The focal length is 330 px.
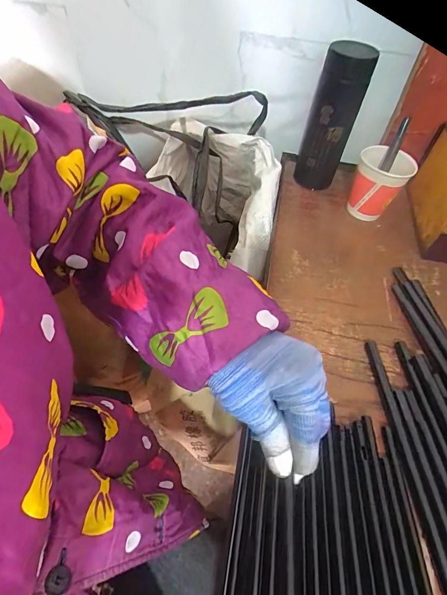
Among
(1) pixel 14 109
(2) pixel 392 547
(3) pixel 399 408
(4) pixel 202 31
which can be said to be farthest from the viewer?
(4) pixel 202 31

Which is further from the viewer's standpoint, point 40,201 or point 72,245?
point 72,245

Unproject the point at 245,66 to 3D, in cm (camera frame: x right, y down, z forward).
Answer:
(3.7, -38.8, 55.3)

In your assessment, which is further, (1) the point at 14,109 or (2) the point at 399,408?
(2) the point at 399,408

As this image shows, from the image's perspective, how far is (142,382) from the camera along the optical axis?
0.625 metres

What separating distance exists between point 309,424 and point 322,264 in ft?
0.918

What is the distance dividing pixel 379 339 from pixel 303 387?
22.4 cm

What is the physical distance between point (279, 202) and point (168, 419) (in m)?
0.469

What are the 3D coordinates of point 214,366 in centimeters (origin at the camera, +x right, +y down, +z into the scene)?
(-0.6, 4.4, 20.8)

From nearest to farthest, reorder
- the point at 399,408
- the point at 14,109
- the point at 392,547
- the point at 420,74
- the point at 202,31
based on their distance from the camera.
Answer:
the point at 14,109
the point at 392,547
the point at 399,408
the point at 420,74
the point at 202,31

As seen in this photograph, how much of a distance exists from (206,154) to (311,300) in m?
0.302

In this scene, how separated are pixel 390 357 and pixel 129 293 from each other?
29.3 cm

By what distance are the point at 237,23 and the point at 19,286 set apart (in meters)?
0.459

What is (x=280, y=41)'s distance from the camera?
49.6 centimetres

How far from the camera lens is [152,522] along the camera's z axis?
327mm

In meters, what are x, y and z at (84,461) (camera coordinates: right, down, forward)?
(-0.136, 0.160, 0.321)

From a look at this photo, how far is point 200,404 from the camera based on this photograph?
0.628 m

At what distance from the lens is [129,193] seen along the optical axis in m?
0.248

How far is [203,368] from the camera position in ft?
0.694

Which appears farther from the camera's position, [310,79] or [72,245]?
[310,79]

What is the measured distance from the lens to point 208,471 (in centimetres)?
83.9

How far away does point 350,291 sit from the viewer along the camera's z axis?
0.419m

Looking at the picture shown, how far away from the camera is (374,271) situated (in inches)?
17.42
